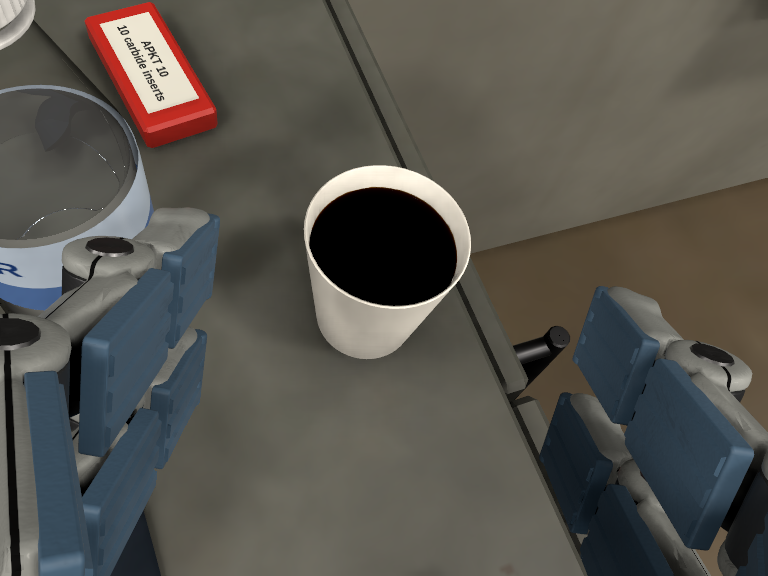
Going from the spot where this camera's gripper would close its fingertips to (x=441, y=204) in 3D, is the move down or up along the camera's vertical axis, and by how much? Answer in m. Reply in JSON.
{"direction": "up", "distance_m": 0.054}

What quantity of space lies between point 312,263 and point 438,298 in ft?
0.167

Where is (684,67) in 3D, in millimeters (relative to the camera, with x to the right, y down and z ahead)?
(496, -364, 1143)

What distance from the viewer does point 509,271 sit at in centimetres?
157.2

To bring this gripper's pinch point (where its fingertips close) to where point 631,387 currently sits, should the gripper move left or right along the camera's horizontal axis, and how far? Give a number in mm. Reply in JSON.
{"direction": "right", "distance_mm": 46}

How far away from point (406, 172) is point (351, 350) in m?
0.087

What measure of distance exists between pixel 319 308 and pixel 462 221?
0.241 feet

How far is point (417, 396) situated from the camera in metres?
0.328

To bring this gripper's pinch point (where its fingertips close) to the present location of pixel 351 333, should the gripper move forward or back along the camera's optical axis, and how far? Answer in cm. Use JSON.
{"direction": "forward", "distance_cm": 15.2}

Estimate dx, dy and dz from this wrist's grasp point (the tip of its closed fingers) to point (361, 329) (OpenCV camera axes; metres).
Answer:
(-0.011, -0.001, 0.143)

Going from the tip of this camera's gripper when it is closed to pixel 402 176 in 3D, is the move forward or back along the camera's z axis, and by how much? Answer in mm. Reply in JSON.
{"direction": "forward", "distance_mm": 150}

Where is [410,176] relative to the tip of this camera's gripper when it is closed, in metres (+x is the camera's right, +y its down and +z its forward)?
(0.010, -0.066, 0.149)

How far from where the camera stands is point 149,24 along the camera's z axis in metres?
0.390

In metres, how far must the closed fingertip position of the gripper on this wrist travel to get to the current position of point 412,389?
0.184

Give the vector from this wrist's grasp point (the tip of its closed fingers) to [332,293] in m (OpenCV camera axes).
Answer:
(-0.022, -0.016, 0.123)

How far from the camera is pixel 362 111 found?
15.99 inches

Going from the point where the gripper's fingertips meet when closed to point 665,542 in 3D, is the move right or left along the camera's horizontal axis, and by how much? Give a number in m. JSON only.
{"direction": "right", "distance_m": 0.047}

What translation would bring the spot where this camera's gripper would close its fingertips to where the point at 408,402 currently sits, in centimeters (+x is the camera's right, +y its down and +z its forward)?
(1.0, 3.5, 17.8)

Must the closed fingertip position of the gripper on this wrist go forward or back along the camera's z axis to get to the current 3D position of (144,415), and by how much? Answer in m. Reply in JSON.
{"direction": "back", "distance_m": 0.022}

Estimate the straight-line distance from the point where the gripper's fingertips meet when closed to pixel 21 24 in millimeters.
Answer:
119
